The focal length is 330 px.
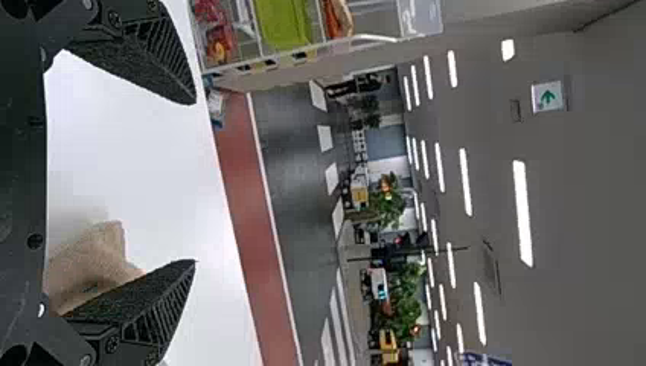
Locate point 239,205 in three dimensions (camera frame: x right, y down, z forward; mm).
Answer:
(-649, 184, 2576)

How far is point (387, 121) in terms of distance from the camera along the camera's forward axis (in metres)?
10.850

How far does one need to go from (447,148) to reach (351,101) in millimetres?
4274

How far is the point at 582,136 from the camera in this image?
8.573ft

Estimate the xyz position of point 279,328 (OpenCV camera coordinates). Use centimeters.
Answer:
(-39.9, 134.8, 301.3)

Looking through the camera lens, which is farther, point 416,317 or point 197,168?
point 416,317

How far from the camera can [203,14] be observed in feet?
4.654

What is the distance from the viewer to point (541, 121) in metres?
3.210

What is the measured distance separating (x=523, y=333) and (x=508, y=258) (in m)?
0.981

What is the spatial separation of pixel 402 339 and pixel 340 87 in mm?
7401

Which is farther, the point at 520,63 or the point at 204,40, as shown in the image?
the point at 520,63

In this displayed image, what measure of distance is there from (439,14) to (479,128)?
13.445 ft

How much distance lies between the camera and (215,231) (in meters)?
0.505

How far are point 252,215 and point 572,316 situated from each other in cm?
316.9

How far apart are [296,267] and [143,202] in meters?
3.590

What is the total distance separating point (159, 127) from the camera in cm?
40.9

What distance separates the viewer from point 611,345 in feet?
8.572

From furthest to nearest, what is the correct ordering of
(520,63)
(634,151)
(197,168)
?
1. (520,63)
2. (634,151)
3. (197,168)

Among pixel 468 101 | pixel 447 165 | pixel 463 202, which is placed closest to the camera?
pixel 468 101

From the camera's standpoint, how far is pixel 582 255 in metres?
2.834

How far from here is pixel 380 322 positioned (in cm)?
988.2

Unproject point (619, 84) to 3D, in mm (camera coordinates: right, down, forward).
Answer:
(1960, -642, 2162)

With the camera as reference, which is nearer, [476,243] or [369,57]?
[369,57]
